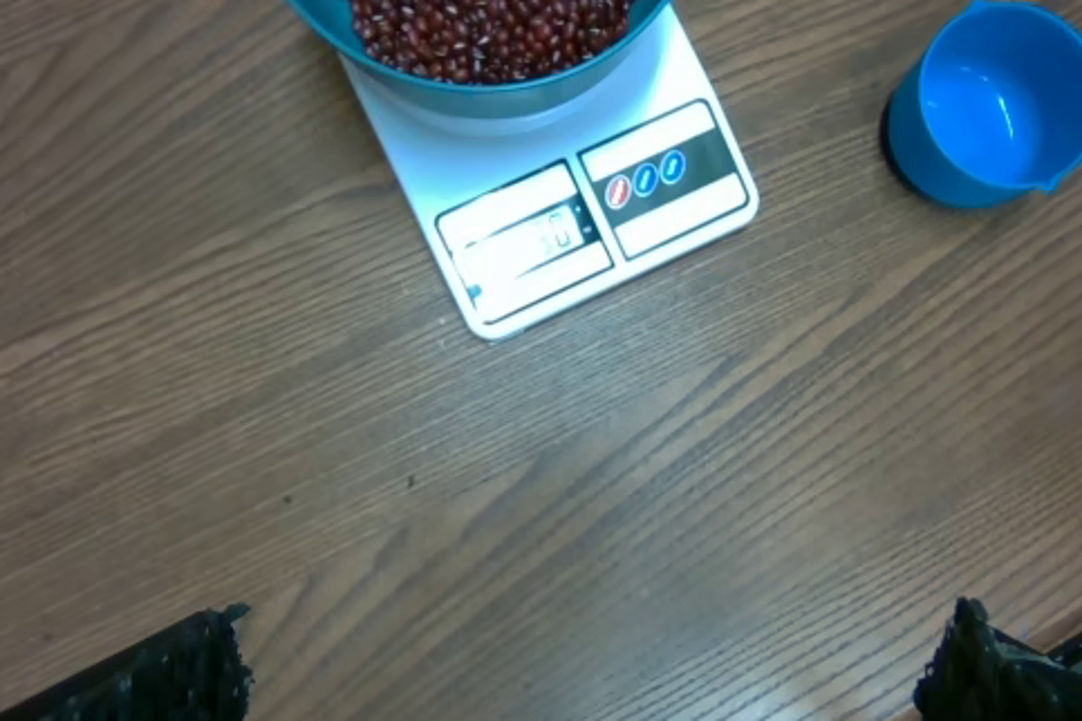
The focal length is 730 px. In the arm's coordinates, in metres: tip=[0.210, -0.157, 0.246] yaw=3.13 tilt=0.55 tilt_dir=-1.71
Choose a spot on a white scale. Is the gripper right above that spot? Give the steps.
White scale: at (565, 195)
Spot straight below the gripper: (556, 513)
Offset right in the image ≈ 0.002 m
Offset up in the image ≈ 0.148 m
Image right, in the arm's axes = (cos(yaw), sin(yaw)) = (cos(3.13), sin(3.13)) = (-1.000, 0.012)
Image up, in the arm's axes = (-sin(yaw), cos(yaw)) = (-0.012, -1.000)
Move = offset right × image right + offset up × image up = 0.002 × (-1.000, 0.012) + 0.148 × (-0.012, -1.000) = (-0.004, -0.148) m
New position = tip + move = (0.210, -0.157) + (-0.004, -0.148) = (0.206, -0.305) m
Distance to move = √((-0.004)² + (-0.148)²) = 0.148 m
Lined up (within 0.02 m)? 0.148 ≥ 0.02, so no
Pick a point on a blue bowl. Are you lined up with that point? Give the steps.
Blue bowl: at (525, 97)
Spot straight below the gripper: (556, 513)
Offset right in the image ≈ -0.015 m
Offset up in the image ≈ 0.161 m
Image right, in the arm's axes = (cos(yaw), sin(yaw)) = (cos(3.13), sin(3.13)) = (-1.000, 0.012)
Image up, in the arm's axes = (-sin(yaw), cos(yaw)) = (-0.012, -1.000)
Move = offset right × image right + offset up × image up = -0.015 × (-1.000, 0.012) + 0.161 × (-0.012, -1.000) = (0.013, -0.161) m
New position = tip + move = (0.210, -0.157) + (0.013, -0.161) = (0.223, -0.318) m
Distance to move = √(0.013² + (-0.161)²) = 0.162 m
Lined up (within 0.02 m)? 0.162 ≥ 0.02, so no
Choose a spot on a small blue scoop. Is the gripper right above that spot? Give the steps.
Small blue scoop: at (997, 101)
Spot straight below the gripper: (556, 513)
Offset right in the image ≈ 0.220 m
Offset up in the image ≈ 0.208 m
Image right, in the arm's axes = (cos(yaw), sin(yaw)) = (cos(3.13), sin(3.13)) = (-1.000, 0.012)
Image up, in the arm's axes = (-sin(yaw), cos(yaw)) = (-0.012, -1.000)
Move = offset right × image right + offset up × image up = 0.220 × (-1.000, 0.012) + 0.208 × (-0.012, -1.000) = (-0.222, -0.205) m
New position = tip + move = (0.210, -0.157) + (-0.222, -0.205) = (-0.012, -0.362) m
Distance to move = √((-0.222)² + (-0.205)²) = 0.302 m
Lined up (within 0.02 m)? 0.302 ≥ 0.02, so no
